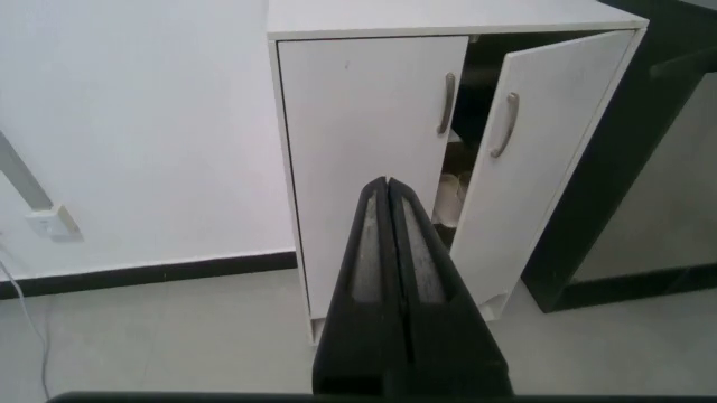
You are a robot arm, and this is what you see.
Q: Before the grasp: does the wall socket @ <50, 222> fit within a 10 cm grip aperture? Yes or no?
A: Yes
